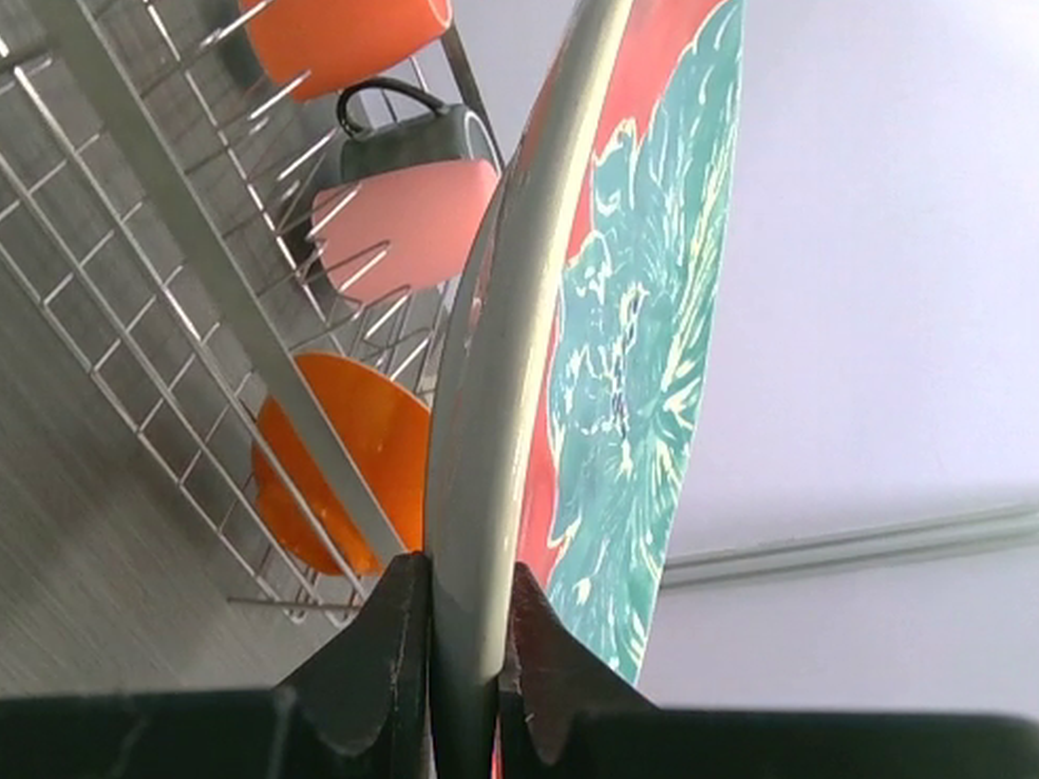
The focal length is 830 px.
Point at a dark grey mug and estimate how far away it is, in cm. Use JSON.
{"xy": [448, 131], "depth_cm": 51.9}
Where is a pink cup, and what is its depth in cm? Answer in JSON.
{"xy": [398, 231], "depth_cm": 48.1}
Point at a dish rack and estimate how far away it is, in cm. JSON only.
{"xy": [186, 188], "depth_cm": 23.6}
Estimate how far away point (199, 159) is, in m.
0.449
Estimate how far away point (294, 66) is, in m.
0.475
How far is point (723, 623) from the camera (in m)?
0.867
